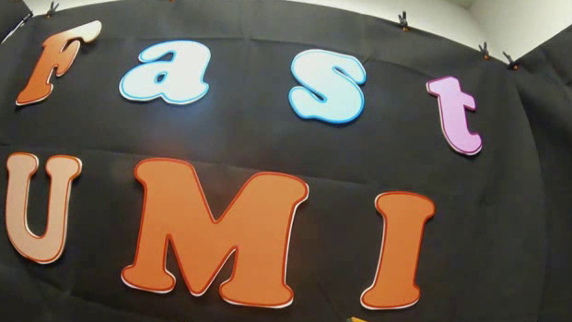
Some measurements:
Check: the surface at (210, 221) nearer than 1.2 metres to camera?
yes
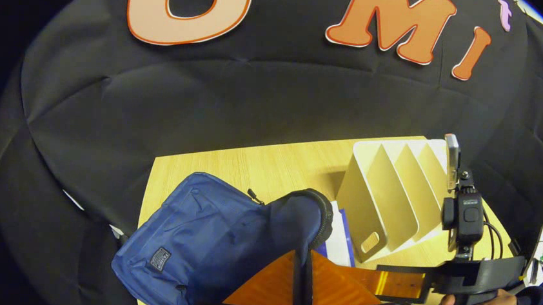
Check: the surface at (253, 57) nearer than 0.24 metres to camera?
no
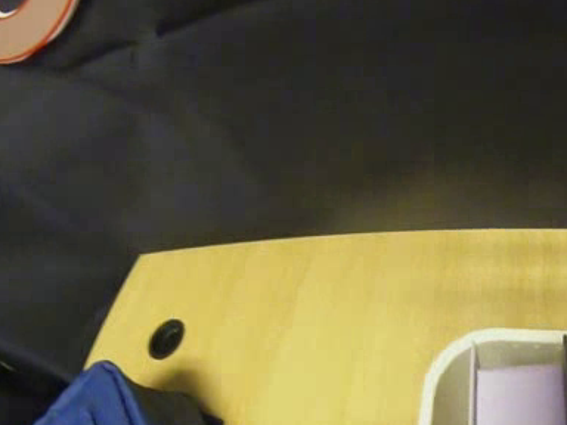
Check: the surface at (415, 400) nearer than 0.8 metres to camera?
yes
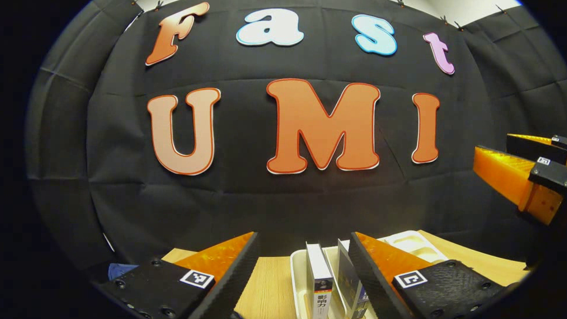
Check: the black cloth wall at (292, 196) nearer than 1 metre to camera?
yes
